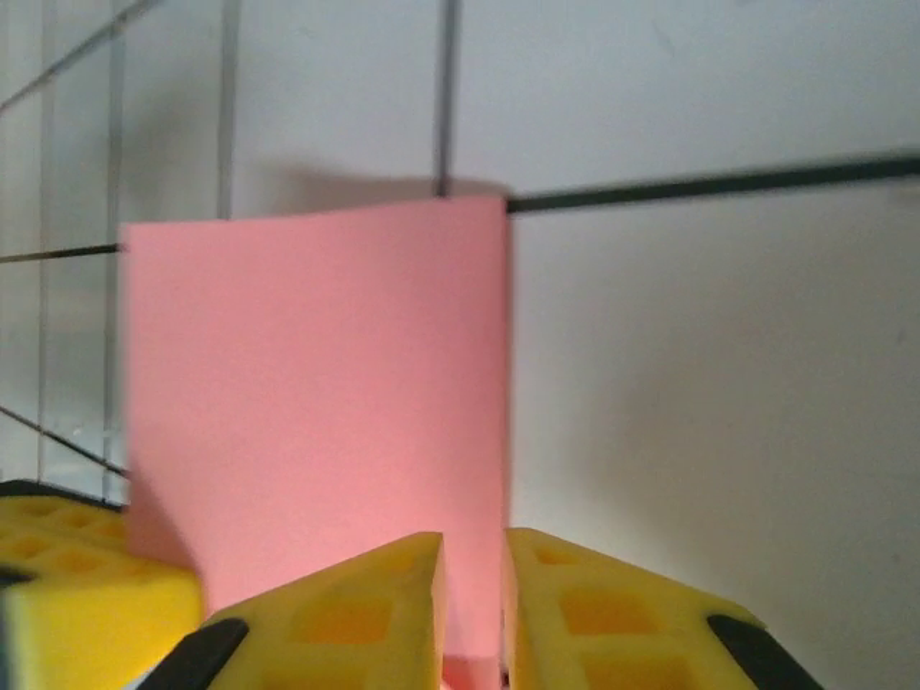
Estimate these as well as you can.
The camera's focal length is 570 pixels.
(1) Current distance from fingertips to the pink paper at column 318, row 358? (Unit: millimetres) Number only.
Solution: 62
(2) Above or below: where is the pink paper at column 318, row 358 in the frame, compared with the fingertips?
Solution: above
